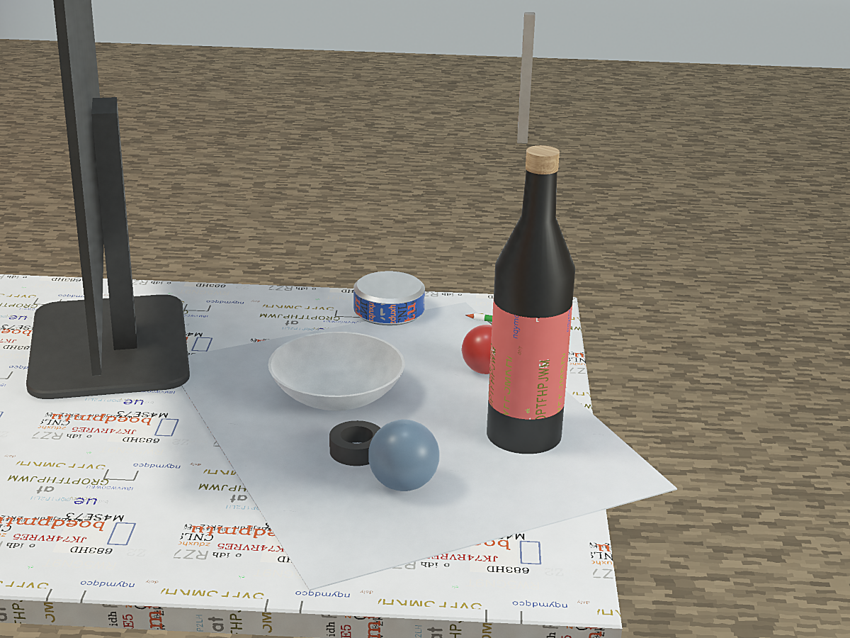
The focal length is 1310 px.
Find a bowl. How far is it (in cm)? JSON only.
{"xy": [336, 369], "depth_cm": 142.1}
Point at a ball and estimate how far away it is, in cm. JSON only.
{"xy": [404, 455], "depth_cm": 118.7}
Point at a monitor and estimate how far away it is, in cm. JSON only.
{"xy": [100, 220], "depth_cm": 139.1}
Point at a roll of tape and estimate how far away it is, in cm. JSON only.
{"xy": [346, 439], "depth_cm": 129.5}
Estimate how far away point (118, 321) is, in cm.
142.8
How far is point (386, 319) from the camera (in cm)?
152.4
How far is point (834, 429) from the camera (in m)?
2.995
